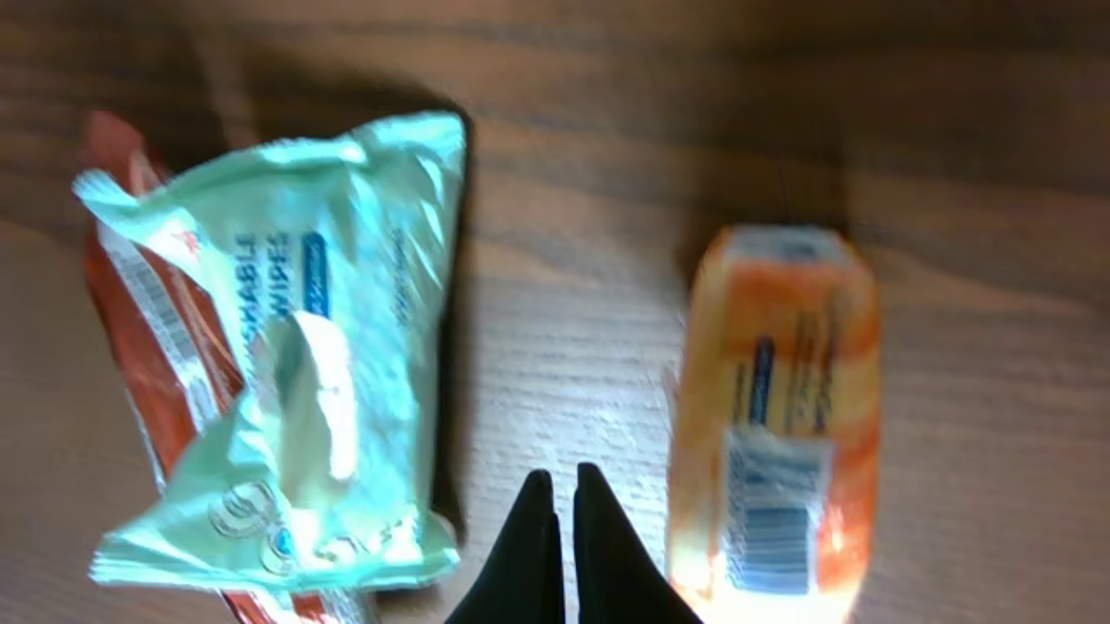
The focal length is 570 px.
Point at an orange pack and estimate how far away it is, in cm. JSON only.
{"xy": [776, 422], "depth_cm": 8.8}
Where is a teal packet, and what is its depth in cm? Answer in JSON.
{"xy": [306, 224], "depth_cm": 11.9}
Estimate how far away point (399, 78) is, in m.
0.14
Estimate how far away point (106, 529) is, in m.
0.22
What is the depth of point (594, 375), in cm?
14.5
